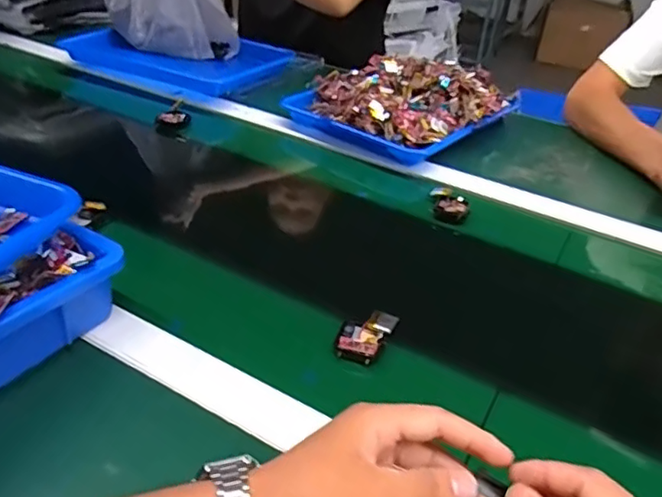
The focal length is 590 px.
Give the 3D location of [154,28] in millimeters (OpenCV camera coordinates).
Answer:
(-288, -359, 963)

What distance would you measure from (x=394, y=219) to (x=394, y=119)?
59.8 centimetres

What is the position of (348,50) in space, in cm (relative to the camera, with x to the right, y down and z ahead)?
(3.4, -39.0, 115.7)

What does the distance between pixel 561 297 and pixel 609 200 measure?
1.835 feet

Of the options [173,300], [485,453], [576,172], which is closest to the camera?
[485,453]

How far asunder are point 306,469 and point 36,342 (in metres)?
0.229

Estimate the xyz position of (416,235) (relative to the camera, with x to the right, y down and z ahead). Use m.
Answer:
(0.196, -0.031, 1.354)

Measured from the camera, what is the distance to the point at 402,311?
1.428 m

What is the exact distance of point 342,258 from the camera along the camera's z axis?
4.702 feet

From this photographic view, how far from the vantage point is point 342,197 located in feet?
4.474

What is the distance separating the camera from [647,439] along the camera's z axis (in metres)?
1.019

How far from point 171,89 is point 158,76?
6.1 centimetres

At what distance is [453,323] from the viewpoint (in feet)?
4.588

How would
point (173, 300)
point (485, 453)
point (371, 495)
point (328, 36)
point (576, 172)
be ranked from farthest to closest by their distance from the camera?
point (328, 36) → point (576, 172) → point (173, 300) → point (485, 453) → point (371, 495)

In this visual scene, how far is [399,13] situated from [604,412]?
3.631ft

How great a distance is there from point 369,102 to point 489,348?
78.3 cm

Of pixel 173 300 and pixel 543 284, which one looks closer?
pixel 173 300

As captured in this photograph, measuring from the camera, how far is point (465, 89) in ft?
2.708

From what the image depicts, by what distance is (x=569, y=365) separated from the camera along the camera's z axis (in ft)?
4.134

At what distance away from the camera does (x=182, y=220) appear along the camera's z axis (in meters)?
1.152

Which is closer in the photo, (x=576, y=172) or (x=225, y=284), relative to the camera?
(x=225, y=284)

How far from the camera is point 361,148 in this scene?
2.555ft

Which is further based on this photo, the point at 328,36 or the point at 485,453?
the point at 328,36
